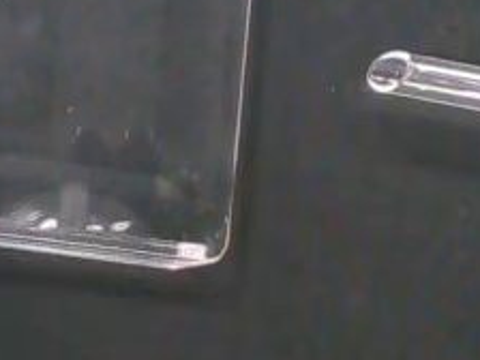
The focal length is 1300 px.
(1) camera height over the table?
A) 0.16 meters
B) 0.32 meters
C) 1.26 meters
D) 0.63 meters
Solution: B
